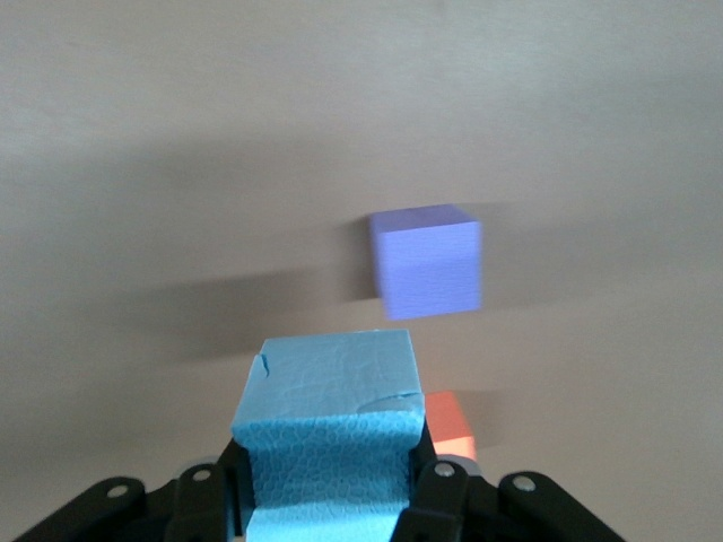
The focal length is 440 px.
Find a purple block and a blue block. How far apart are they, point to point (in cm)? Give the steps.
Purple block: pixel (427, 247), depth ≈ 26.8 cm
Blue block: pixel (328, 424), depth ≈ 13.1 cm
Difference across the image ≈ 7.8 cm
Depth difference = 26.8 - 13.1 = 13.7 cm
Distance = √(difference across the image² + depth difference²) = √(7.8² + 13.7²) = 15.8 cm
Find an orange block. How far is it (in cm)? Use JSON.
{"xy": [450, 431], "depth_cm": 33.5}
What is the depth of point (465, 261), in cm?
27.3
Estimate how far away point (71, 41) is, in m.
0.264
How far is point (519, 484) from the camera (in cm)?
10.5
